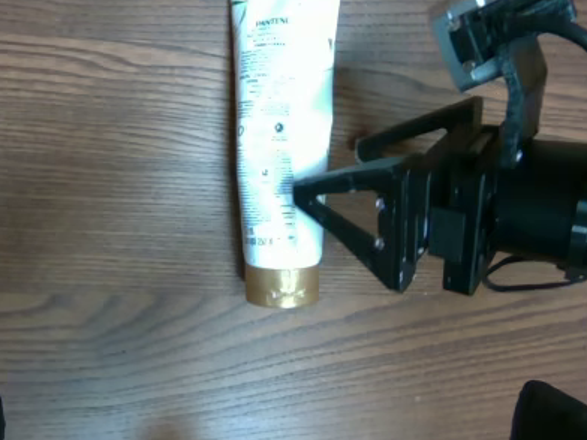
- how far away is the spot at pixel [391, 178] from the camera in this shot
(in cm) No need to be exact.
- Depth: 23 centimeters.
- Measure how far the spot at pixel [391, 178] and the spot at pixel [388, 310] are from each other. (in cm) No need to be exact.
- Looks like 17 centimeters.
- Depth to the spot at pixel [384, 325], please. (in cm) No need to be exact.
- About 37 centimeters from the camera.
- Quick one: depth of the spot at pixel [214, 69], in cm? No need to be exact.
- That's 32 centimeters.
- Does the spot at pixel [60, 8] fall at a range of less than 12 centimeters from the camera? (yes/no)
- no
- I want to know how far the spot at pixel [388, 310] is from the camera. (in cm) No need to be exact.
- Its depth is about 37 centimeters.
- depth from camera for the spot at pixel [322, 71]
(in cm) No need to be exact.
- Maybe 29 centimeters.
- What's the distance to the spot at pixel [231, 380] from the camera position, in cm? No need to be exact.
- Looks like 34 centimeters.
